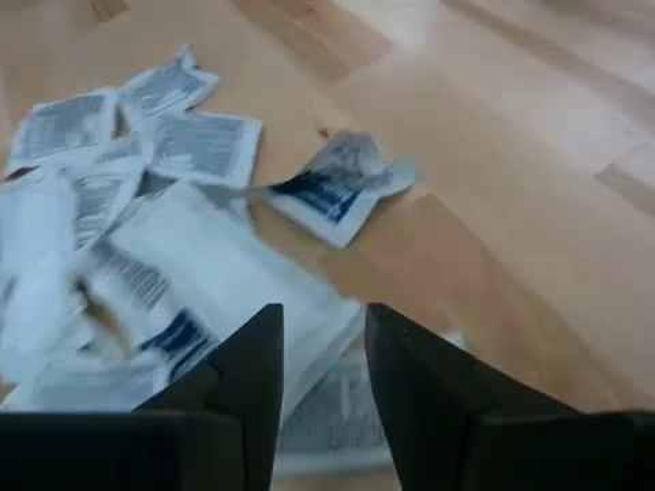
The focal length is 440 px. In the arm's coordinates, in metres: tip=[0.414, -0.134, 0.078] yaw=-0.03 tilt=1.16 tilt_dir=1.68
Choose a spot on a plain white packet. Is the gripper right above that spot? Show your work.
Plain white packet: pixel (227, 273)
Spot straight below the gripper: (343, 362)
Gap right in the picture ≈ -0.032 m
Gap up in the picture ≈ 0.030 m
Picture right, in the arm's axes = (cos(yaw), sin(yaw)) = (cos(-0.03), sin(-0.03)) = (1.000, -0.030)
Picture up, in the arm's axes = (-sin(yaw), cos(yaw)) = (0.030, 1.000)
Move = gap right · picture right + gap up · picture up = -0.032 · (1.000, -0.030) + 0.030 · (0.030, 1.000) = (-0.031, 0.031) m
Goal = tip + move = (0.414, -0.134) + (-0.031, 0.031) = (0.383, -0.103) m
Length of the move = √((-0.031)² + 0.031²) = 0.044 m
Lined up (within 0.02 m)? 0.044 ≥ 0.02, so no
